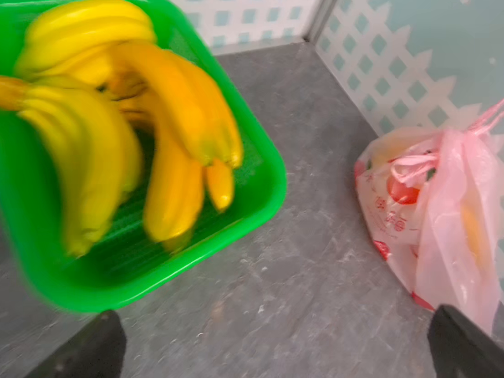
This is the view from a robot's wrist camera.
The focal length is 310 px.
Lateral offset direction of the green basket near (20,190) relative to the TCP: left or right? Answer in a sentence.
For alignment with the green basket near (20,190), the direction of travel is left.
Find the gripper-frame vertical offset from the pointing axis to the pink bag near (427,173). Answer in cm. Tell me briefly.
The gripper should go 9.0 centimetres down.
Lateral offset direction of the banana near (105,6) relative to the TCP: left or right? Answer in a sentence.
For alignment with the banana near (105,6), the direction of travel is left.
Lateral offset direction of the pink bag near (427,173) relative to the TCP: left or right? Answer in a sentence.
For alignment with the pink bag near (427,173), the direction of travel is right.
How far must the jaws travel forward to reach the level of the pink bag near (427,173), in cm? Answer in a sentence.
Moving straight along its axis, the tool tip reaches the level of the pink bag near (427,173) after 28.5 centimetres.
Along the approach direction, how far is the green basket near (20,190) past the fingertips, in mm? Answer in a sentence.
The axial distance from the jaws to the green basket near (20,190) is 178 millimetres.
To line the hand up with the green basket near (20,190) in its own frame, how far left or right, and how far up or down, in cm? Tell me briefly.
You'd move 23.1 centimetres left and 5.1 centimetres down.
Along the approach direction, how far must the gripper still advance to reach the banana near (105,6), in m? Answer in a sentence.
Moving straight along its axis, the tool tip reaches the level of the banana near (105,6) after 0.359 metres.
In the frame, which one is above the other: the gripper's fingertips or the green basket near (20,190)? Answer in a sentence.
In the frame, the green basket near (20,190) is above the gripper's fingertips.
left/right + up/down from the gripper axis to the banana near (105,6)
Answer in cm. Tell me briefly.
Move the gripper 20.9 centimetres left and 8.9 centimetres up.
